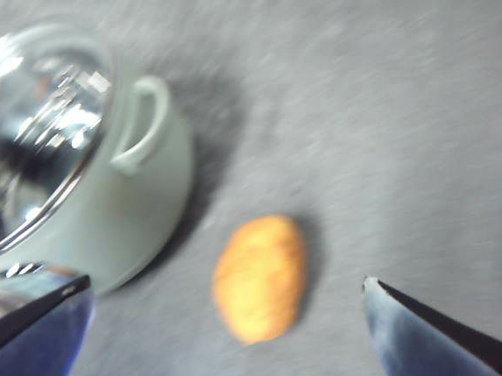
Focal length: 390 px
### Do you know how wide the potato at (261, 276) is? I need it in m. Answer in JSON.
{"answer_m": 0.069}

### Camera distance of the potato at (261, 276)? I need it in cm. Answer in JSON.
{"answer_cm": 27.3}

